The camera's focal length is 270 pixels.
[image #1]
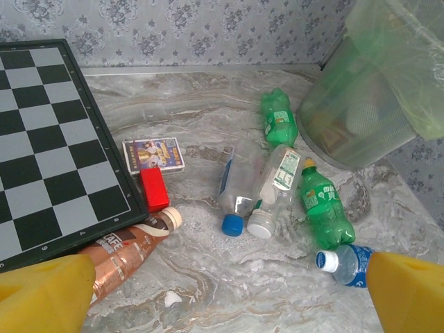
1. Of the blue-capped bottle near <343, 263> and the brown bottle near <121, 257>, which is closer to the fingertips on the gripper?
brown bottle
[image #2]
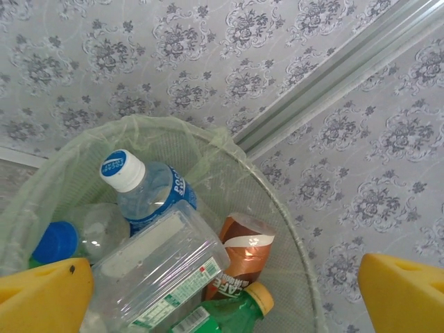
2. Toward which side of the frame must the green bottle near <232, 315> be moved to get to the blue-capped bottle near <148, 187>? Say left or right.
left
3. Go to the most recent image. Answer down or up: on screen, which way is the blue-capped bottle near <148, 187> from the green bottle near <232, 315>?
up
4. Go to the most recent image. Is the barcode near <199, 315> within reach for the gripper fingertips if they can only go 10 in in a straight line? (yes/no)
Yes.
